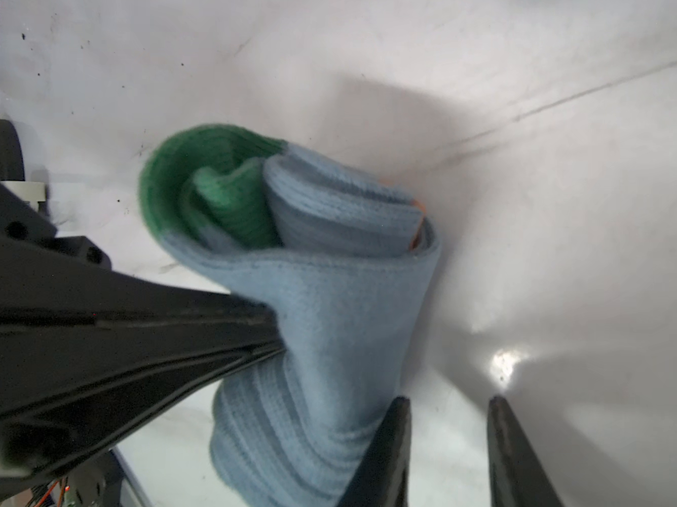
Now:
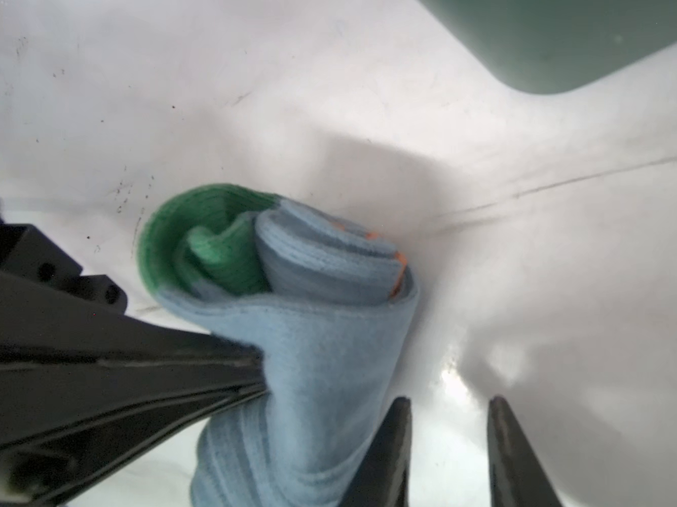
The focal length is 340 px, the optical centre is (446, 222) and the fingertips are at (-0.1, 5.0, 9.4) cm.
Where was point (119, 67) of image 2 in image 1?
[134, 31]
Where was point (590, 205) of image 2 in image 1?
[600, 121]
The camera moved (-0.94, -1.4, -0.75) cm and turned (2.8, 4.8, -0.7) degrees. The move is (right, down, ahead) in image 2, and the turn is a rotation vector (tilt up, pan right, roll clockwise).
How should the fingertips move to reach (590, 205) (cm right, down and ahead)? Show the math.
Match in image 1: (600, 121)
Lens distortion: small, but non-square pixels can throw off triangulation
Depth: about 9.4 cm
Right of the camera = (x - centre x) * depth / focal length = (590 - 446) * 9.4 / 340 = 4.0 cm
Down from the camera = (y - centre y) * depth / focal length = (205 - 222) * 9.4 / 340 = -0.5 cm
Offset = (right, down, depth) - fingertips = (4.0, -0.5, 9.4) - (-0.1, 5.0, 9.4) = (4.1, -5.5, 0.0) cm
Between the fingers? no
